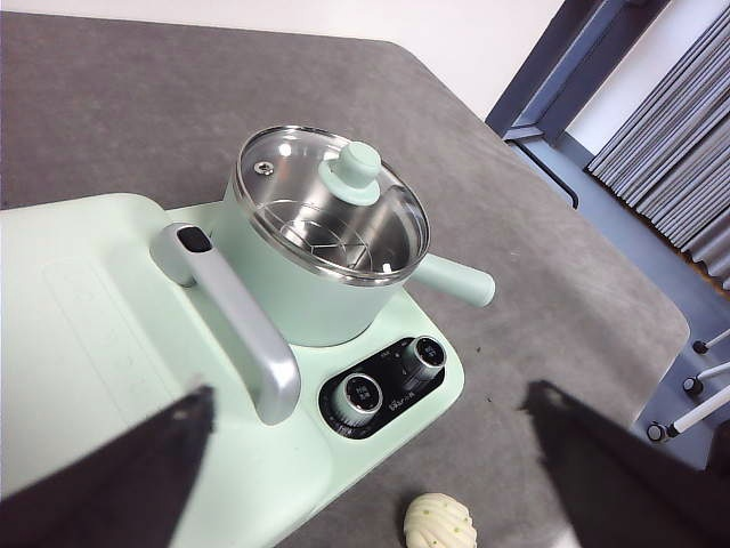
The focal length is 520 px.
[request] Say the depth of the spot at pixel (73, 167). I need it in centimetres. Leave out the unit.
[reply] 48.2
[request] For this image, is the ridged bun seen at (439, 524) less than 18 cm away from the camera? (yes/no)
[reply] no
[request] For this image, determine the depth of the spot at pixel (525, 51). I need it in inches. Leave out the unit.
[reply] 61.4
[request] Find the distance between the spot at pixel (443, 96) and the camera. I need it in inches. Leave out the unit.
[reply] 40.1
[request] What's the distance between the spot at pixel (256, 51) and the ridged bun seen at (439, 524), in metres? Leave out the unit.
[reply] 0.697
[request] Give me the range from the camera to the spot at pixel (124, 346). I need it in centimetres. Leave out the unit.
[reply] 29.7
